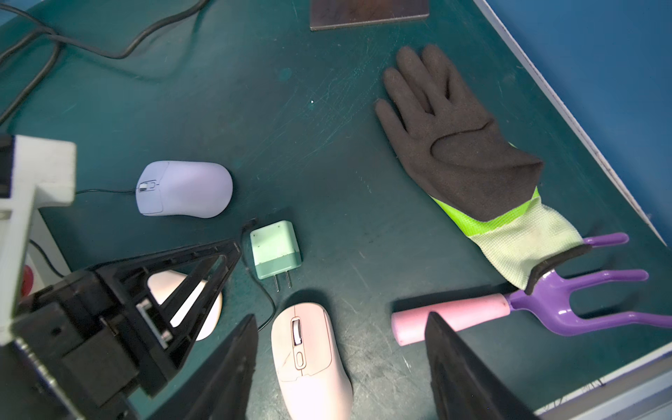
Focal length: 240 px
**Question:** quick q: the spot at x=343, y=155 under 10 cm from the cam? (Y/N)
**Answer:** N

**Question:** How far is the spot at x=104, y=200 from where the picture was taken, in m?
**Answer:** 0.30 m

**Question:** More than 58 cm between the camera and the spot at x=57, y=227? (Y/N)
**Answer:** N

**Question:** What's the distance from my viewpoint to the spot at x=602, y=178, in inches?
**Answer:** 10 in

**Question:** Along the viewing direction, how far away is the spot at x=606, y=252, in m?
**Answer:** 0.23 m

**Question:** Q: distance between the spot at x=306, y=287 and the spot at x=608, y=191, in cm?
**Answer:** 33 cm

